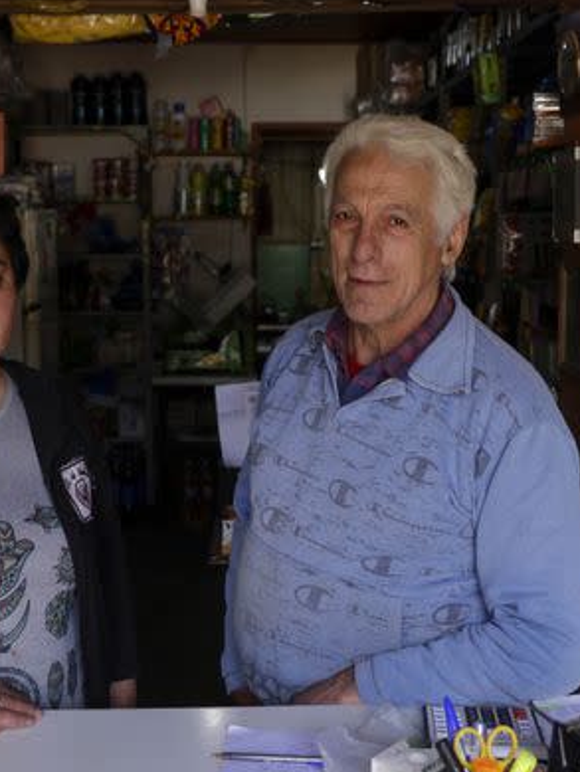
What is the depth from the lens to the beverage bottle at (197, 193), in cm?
739.5
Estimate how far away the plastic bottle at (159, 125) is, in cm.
745.5
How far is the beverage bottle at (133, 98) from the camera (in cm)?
739.5
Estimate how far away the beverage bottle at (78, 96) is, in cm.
737.9
